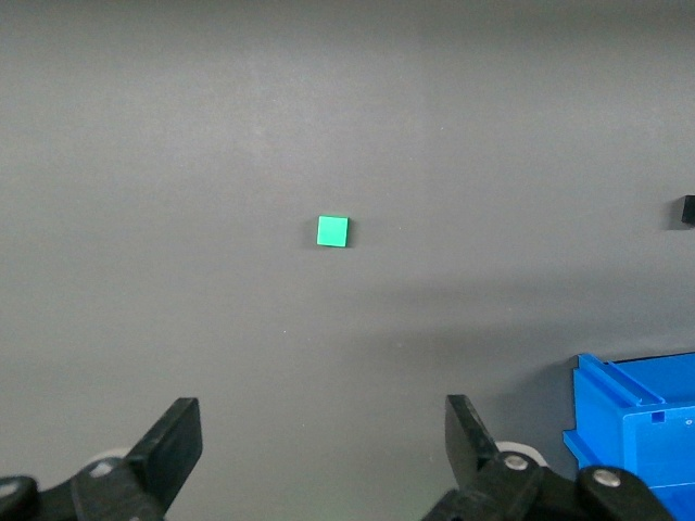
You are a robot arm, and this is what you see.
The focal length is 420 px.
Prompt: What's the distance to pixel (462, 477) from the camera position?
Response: About 128 millimeters.

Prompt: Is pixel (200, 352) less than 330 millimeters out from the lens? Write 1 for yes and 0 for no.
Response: 0

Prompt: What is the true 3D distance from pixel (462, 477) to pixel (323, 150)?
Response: Somewhere around 468 millimeters.

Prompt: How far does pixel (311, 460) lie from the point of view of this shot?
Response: 617 millimeters.

